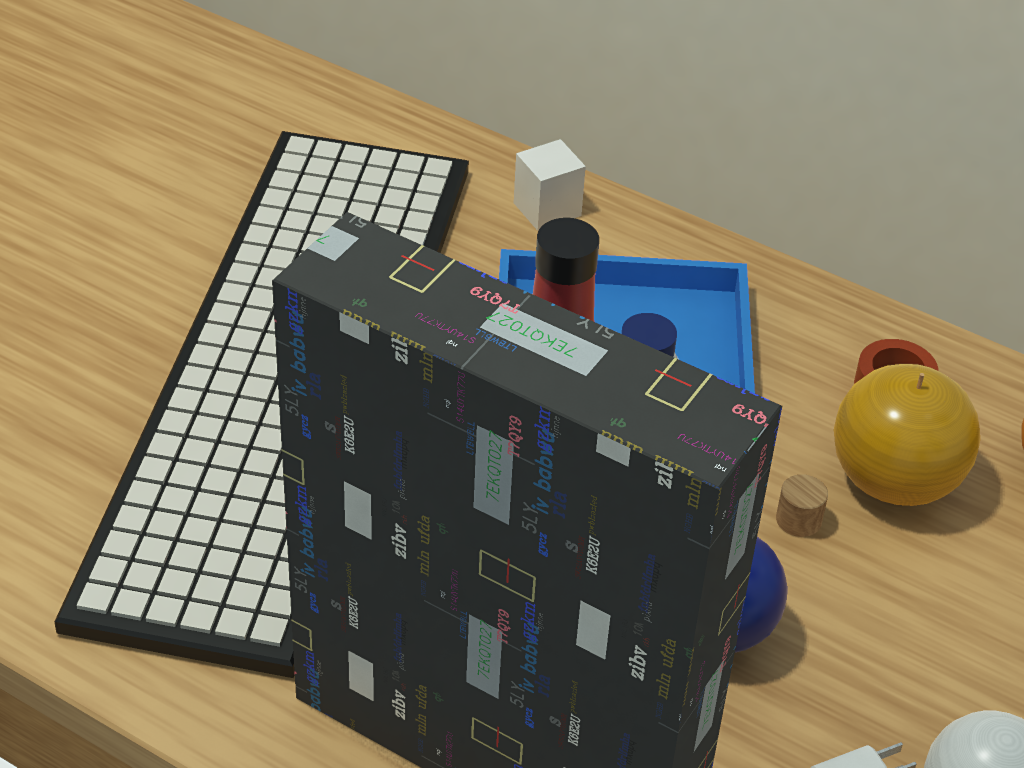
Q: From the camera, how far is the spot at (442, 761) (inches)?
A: 39.3 in from the camera.
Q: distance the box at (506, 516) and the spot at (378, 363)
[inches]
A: Around 3.3 in, point to point.
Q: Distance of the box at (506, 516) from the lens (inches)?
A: I'd say 33.4 in.
